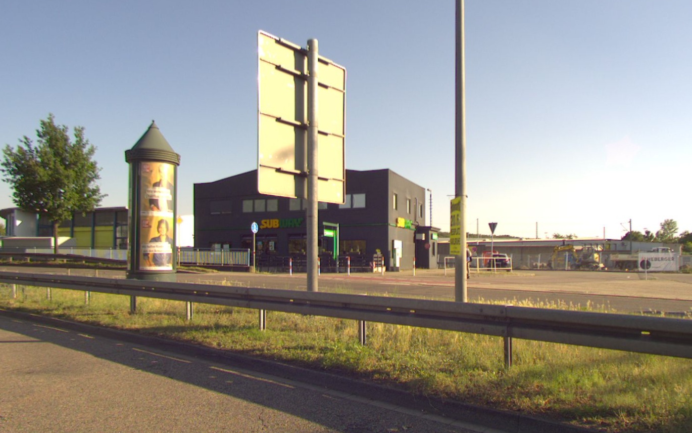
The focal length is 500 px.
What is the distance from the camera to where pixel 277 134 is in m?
9.93

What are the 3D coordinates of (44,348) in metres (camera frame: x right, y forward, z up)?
(-4.65, 7.80, -1.97)

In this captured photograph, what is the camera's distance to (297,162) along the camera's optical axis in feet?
33.8

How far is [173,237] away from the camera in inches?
665

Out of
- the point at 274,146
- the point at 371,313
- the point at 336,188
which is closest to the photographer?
the point at 371,313

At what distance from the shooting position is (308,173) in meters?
10.3

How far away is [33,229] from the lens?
57.8 meters

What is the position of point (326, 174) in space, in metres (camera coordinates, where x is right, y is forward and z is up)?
(-0.42, 11.02, 0.89)

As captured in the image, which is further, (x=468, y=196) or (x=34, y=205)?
(x=34, y=205)

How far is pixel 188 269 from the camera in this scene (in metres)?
32.8

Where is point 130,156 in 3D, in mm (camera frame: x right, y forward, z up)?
(-6890, 16459, 1845)

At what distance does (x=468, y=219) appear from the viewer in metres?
8.06

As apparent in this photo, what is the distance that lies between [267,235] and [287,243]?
6.47 ft

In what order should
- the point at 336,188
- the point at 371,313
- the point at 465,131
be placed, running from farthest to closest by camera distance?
1. the point at 336,188
2. the point at 465,131
3. the point at 371,313

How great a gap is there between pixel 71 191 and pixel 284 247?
1544 cm

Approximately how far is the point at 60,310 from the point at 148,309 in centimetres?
189

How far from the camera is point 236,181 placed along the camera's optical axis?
42470mm

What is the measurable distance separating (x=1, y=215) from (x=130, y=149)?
5355 cm

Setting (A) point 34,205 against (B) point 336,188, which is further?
(A) point 34,205

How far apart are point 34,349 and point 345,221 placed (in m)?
30.8

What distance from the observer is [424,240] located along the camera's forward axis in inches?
1701

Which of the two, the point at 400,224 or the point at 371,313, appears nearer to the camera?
the point at 371,313

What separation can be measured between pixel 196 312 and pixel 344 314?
5121 mm
